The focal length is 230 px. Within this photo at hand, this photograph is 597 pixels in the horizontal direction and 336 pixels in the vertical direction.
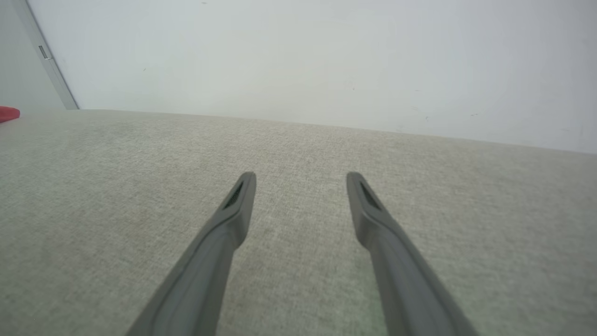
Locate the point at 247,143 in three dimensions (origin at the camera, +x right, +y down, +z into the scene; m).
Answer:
(-0.049, -0.023, 0.227)

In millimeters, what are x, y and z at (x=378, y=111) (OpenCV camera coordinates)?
(150, -100, 416)

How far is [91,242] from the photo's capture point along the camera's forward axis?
0.393 ft

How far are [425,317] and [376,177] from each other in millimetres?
120

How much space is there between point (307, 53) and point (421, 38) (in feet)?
0.602

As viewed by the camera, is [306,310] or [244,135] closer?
[306,310]

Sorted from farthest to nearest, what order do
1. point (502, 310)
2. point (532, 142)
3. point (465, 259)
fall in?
point (532, 142), point (465, 259), point (502, 310)

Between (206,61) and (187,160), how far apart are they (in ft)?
1.208

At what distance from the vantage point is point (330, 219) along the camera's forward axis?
0.130 m

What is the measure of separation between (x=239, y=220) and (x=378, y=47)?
38.7 cm

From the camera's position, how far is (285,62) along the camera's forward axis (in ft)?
1.399

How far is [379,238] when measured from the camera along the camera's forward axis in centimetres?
7.5

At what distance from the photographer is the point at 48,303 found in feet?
0.301

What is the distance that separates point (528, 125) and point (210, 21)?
58.8cm

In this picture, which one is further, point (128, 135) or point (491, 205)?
point (128, 135)

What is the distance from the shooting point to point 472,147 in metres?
0.217

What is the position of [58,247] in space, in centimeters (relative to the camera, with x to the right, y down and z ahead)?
(-13.0, 4.4, 11.8)

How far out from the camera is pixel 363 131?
0.257 metres

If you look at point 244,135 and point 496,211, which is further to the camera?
point 244,135

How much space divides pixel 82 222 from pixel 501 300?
21.9 centimetres

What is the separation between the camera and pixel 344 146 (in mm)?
213

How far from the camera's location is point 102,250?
11.5cm

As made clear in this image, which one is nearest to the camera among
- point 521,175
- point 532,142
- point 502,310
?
point 502,310
